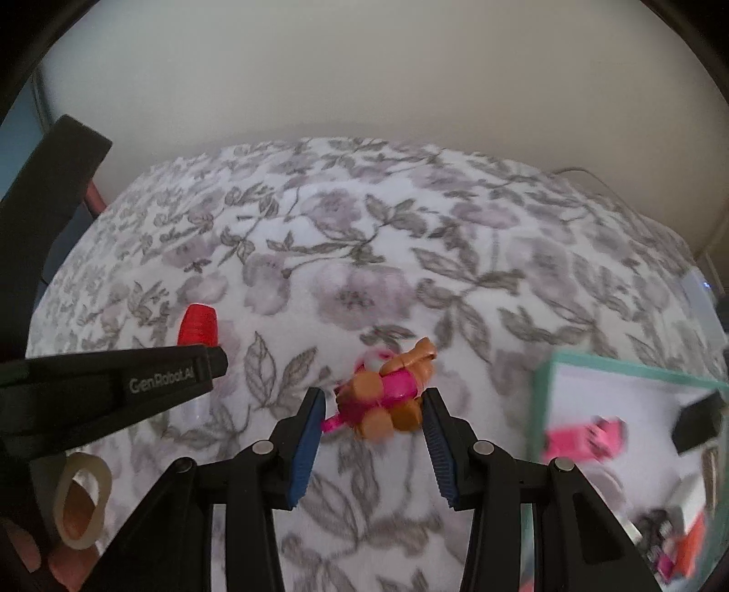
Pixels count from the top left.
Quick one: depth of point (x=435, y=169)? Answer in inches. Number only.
11.6

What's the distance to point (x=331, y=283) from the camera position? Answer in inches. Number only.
8.1

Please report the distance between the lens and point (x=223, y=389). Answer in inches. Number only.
7.0

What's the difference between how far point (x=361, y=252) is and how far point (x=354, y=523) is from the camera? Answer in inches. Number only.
4.0

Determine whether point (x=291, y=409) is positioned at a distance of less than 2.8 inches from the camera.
No.

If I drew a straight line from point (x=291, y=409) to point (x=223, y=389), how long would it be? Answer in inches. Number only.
2.2

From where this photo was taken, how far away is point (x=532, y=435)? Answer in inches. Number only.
5.4

